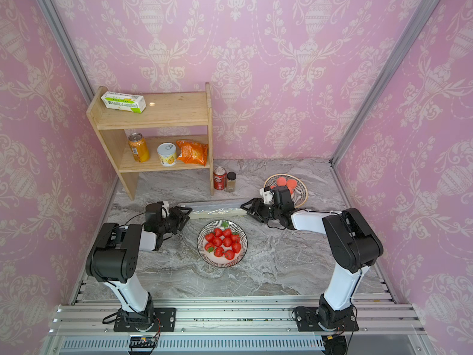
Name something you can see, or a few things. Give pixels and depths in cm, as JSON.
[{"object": "striped plate of strawberries", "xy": [210, 258], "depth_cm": 87.2}, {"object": "red strawberries pile", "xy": [226, 243], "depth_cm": 89.3}, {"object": "wooden two-tier shelf", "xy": [110, 128], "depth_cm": 74.2}, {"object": "orange drink can", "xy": [139, 146], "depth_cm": 85.2}, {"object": "white yellow cup container", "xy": [167, 153], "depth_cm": 88.0}, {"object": "orange snack bag", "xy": [191, 153], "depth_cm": 90.0}]
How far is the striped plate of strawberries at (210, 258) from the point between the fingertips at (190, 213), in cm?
21.0
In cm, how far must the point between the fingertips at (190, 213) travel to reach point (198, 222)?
6.4
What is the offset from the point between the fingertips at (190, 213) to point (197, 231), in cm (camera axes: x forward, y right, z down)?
0.3, 3.2, 8.0
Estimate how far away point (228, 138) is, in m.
1.144
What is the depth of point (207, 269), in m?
0.863
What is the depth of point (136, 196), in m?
1.087
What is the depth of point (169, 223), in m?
0.847
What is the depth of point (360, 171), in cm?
106.4
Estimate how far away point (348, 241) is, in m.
0.510
